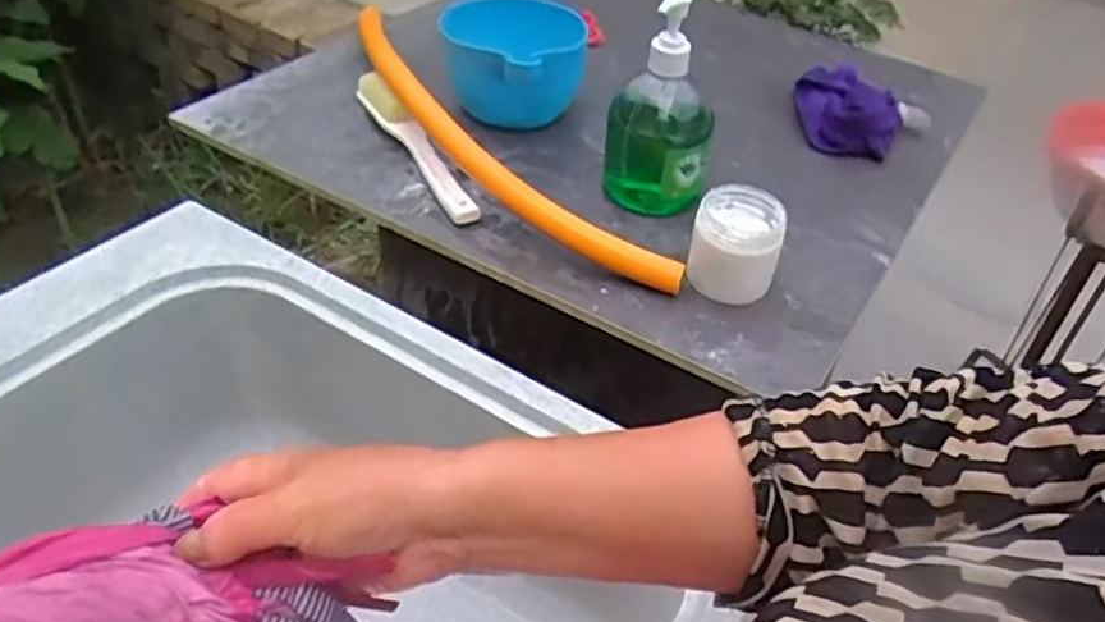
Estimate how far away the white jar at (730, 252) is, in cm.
62.3
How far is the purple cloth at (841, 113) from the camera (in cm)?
85.0
